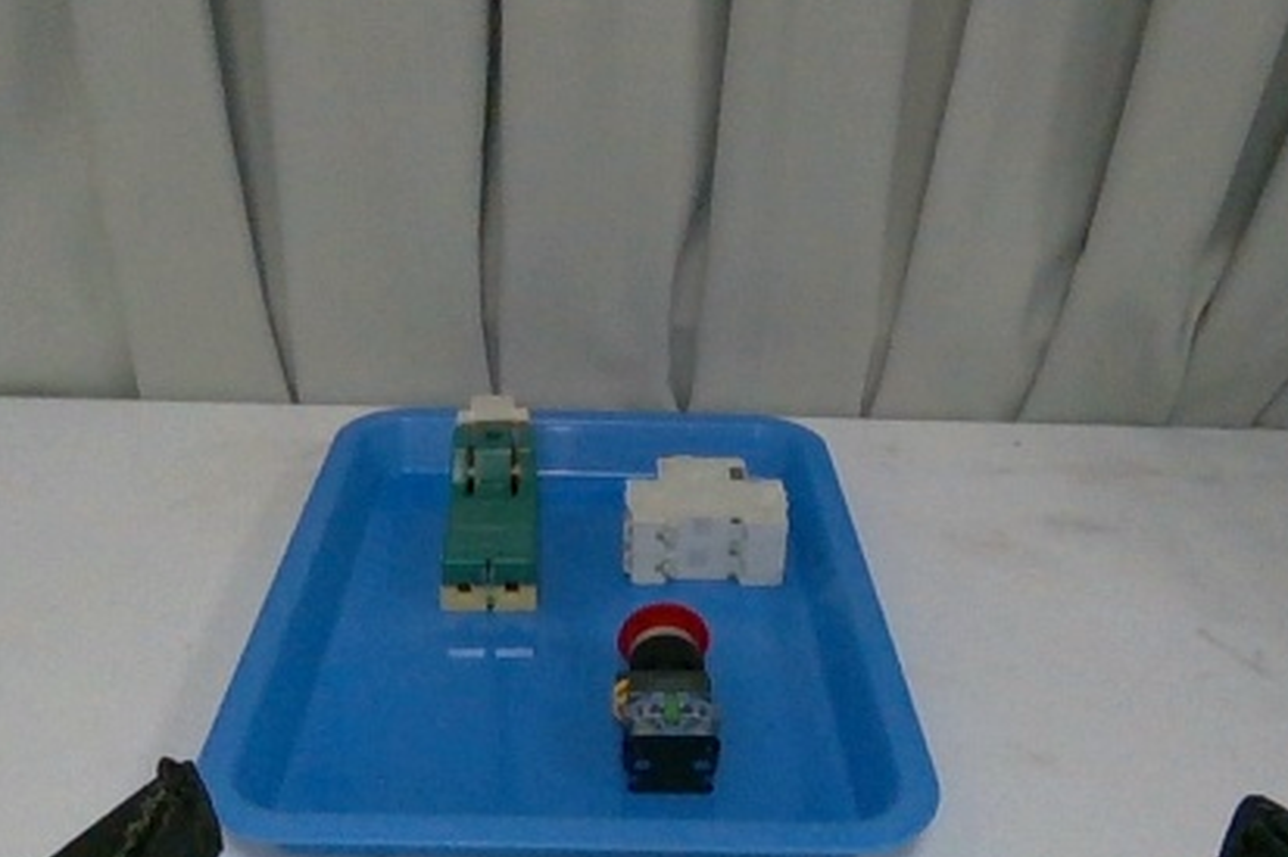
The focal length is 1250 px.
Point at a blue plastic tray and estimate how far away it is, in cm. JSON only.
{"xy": [388, 724], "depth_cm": 51.3}
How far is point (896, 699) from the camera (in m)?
0.485
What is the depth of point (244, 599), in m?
0.585
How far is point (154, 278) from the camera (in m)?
0.698
